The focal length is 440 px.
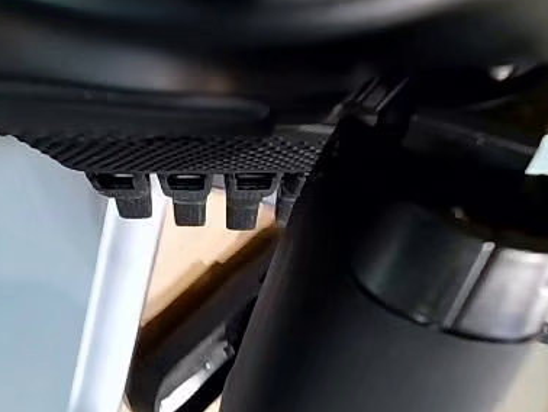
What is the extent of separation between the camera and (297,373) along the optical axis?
0.210 ft

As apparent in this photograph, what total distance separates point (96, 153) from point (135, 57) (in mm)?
57

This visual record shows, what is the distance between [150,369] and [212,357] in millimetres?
78

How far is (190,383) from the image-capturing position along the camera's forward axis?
0.426 meters

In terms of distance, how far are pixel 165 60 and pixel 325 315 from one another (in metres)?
0.039

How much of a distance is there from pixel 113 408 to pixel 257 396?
9.29 inches

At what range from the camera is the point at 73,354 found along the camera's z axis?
0.292 meters

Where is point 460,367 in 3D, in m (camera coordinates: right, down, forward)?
(0.025, 0.022, 0.060)

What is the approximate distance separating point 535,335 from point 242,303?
380 mm

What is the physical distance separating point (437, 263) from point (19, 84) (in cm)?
5.5

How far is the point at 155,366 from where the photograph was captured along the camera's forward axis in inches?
14.73

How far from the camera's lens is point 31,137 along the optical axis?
0.072 metres

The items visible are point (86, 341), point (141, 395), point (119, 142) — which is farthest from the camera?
point (141, 395)

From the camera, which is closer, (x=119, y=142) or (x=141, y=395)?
(x=119, y=142)

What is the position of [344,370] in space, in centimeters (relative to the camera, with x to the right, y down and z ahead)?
(1.0, 2.4, 6.1)

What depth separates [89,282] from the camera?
0.966 ft

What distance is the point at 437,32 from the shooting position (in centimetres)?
5.1

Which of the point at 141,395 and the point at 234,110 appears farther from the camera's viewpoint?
the point at 141,395

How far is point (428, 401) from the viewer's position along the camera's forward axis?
0.201 ft

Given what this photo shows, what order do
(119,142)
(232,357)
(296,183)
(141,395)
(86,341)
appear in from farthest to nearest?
(232,357), (141,395), (86,341), (296,183), (119,142)

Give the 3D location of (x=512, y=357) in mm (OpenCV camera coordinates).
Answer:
(32, 21, 61)

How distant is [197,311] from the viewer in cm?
40.6

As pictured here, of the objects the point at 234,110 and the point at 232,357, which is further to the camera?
the point at 232,357
